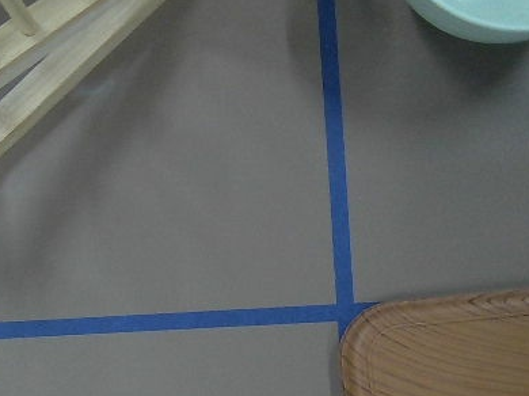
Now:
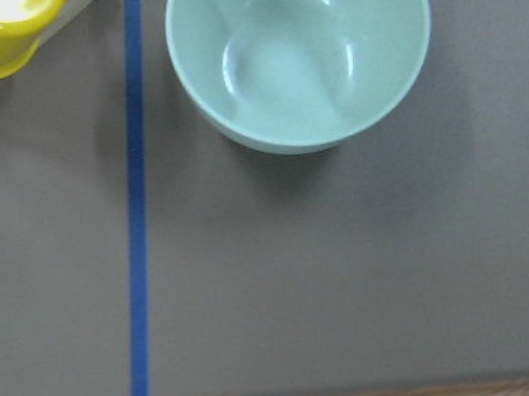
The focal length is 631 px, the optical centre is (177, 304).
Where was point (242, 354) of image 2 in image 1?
[446, 246]
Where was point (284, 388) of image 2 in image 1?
[489, 278]
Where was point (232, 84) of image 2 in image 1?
out of view
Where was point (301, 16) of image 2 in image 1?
out of view
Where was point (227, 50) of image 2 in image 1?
out of view
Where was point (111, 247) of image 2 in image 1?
[310, 144]
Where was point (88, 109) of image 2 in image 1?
[280, 5]
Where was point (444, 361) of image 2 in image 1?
out of view
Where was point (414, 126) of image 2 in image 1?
out of view
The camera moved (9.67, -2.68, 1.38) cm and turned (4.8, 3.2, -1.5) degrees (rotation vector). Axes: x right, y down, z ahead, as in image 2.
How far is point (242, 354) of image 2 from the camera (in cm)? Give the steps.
Same point in image 1: (446, 246)
Lens distortion: small
With the camera's turn undone = (446, 246) rotated by (-4.8, -3.2, 1.5) degrees = (405, 306)
Disparity in x = 405 - 242 = 163 px
Pixels from centre = 405 - 177 = 228 px
Depth = (focal length · move right - pixels from centre · move ahead) / disparity = (631 · 9.67 - 228 · 1.38) / 163 = (6101.77 - 314.64) / 163 = 5787.13 / 163 = 35.5 cm
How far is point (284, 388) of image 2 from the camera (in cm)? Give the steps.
Same point in image 1: (489, 278)
Lens distortion: small
With the camera's turn undone = (489, 278) rotated by (-4.8, -3.2, 1.5) degrees = (446, 338)
Disparity in x = 446 - 284 = 162 px
Pixels from centre = 446 - 177 = 269 px
Depth = (focal length · move right - pixels from centre · move ahead) / disparity = (631 · 9.67 - 269 · 1.38) / 162 = (6101.77 - 371.22) / 162 = 5730.55 / 162 = 35.4 cm
